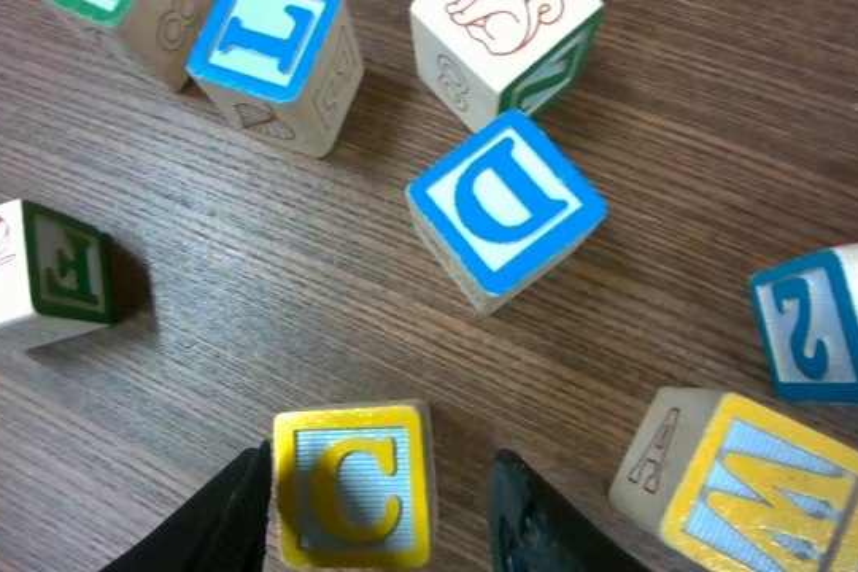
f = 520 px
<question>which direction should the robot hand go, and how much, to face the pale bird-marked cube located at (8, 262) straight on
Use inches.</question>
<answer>left 3.4 inches / up 1.0 inches</answer>
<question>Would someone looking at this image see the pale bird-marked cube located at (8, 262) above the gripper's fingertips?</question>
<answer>yes</answer>
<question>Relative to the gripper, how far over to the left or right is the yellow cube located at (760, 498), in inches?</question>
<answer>right 2.6 inches</answer>
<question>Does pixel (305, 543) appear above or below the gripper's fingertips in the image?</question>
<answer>below</answer>
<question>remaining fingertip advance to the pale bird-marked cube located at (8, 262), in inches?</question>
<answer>approx. 1.5 inches</answer>
